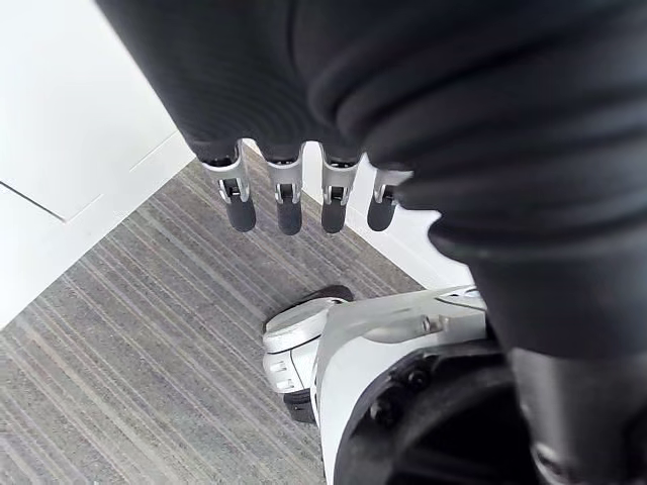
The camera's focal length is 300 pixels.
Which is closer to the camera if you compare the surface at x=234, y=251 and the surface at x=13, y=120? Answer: The surface at x=13, y=120.
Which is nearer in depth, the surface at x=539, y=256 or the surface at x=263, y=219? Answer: The surface at x=539, y=256.
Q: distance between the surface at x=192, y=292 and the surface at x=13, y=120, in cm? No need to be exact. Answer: 33 cm.
